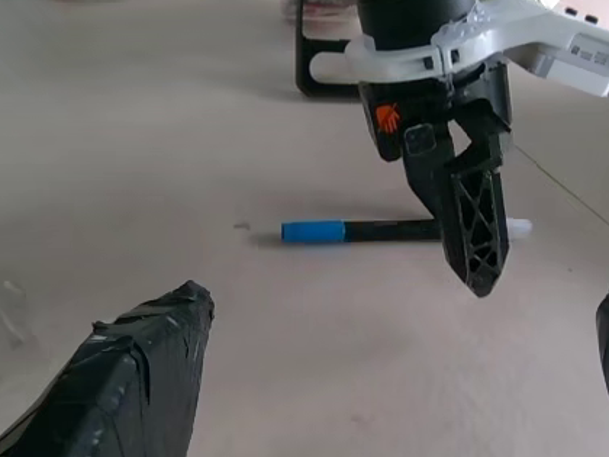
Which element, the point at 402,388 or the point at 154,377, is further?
the point at 402,388

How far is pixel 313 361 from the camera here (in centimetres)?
23.7

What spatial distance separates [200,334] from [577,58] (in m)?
0.20

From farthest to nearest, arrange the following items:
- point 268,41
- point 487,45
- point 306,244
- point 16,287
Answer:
point 268,41
point 306,244
point 16,287
point 487,45

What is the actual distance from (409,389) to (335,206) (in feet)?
0.36

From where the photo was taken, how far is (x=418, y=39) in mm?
219

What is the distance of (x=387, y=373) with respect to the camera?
0.778 feet

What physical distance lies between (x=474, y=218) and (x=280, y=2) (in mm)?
300

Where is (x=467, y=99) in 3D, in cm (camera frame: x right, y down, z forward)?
(6.4, -5.0, 22.3)

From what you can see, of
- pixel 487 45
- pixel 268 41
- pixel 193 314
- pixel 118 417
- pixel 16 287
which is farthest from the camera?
pixel 268 41

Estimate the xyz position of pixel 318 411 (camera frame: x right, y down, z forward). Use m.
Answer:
(0.006, 0.072, 0.221)

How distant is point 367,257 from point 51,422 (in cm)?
22.9

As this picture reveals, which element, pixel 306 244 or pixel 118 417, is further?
pixel 306 244

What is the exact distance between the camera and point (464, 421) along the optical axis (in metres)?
0.23

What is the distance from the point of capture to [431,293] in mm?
270

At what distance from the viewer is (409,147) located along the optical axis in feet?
0.76

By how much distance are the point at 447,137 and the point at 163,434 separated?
0.596 feet

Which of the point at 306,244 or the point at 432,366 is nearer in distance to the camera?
the point at 432,366

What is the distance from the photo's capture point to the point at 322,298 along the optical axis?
0.857ft

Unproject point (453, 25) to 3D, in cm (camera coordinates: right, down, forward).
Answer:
(5.6, -7.6, 21.6)

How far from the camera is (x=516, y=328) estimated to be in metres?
0.26

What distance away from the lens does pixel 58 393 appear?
65 millimetres

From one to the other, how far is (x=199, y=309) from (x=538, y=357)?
20.4 centimetres
